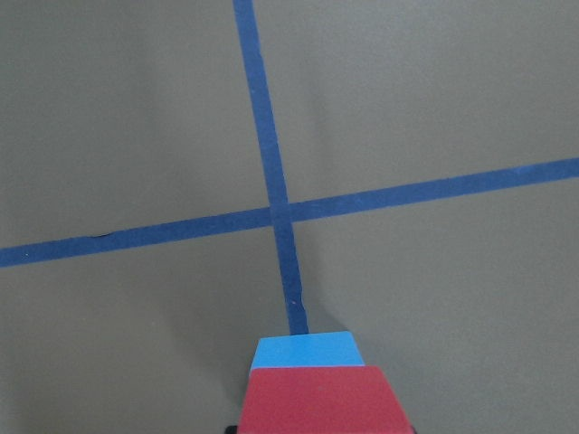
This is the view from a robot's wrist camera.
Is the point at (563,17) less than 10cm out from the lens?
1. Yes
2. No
2.
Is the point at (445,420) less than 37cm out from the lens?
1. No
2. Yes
2.
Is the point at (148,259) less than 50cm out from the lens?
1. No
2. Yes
2.
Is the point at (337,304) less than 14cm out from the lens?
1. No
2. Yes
1.
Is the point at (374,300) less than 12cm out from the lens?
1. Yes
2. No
2.
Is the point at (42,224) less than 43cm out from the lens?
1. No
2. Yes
2.
